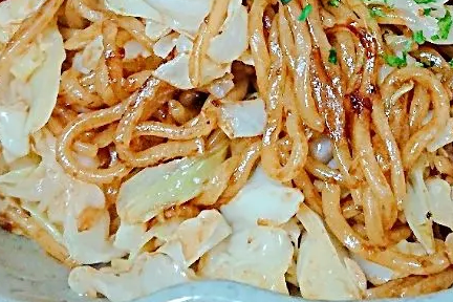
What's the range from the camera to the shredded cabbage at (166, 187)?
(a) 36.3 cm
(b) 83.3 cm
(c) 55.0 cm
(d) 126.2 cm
(a)
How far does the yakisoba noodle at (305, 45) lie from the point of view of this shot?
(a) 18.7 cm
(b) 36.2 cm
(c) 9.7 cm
(b)
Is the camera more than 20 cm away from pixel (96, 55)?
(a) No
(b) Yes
(b)
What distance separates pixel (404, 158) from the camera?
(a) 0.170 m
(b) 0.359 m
(b)
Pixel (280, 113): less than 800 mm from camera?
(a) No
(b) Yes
(b)
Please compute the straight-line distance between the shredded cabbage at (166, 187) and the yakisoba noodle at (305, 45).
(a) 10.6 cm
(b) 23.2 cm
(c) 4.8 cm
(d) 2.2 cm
(c)
